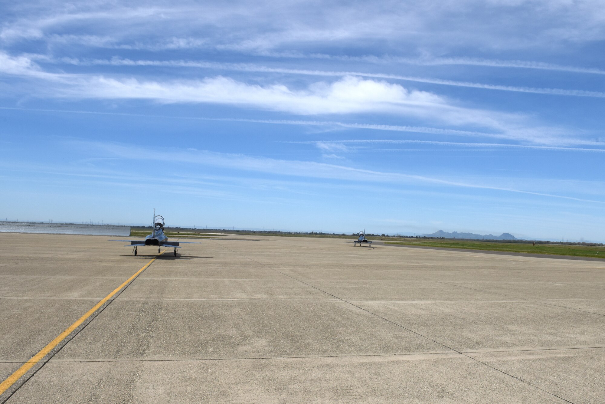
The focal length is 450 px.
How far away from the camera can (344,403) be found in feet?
15.8

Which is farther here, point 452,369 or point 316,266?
point 316,266

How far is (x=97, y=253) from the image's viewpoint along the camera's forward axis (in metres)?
28.7

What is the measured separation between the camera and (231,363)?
6.07 metres

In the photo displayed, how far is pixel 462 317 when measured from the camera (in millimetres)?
9984

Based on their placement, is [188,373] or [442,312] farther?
[442,312]

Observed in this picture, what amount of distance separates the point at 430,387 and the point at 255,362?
232 cm

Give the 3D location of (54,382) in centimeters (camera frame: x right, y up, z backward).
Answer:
(-284, -207, -518)

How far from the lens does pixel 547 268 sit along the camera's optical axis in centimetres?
2705

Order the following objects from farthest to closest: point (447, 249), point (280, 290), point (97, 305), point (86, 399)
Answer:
point (447, 249), point (280, 290), point (97, 305), point (86, 399)

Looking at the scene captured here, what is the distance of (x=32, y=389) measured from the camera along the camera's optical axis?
4953 mm

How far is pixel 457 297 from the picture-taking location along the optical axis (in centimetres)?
1337

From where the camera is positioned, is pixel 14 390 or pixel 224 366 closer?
pixel 14 390

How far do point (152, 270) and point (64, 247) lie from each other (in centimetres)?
1978

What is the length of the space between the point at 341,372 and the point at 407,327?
3313 millimetres

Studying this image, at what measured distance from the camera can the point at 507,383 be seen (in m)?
5.57

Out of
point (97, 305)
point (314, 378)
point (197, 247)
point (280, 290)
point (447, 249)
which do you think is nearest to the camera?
point (314, 378)

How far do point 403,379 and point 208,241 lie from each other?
54820mm

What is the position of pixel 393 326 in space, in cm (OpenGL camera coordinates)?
(178, -243, -886)

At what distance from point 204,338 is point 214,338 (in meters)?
0.16

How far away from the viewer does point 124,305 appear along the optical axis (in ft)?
33.5

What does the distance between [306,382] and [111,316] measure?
5.19 metres

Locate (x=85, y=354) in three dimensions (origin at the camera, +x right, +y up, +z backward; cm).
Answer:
(-303, -212, -630)
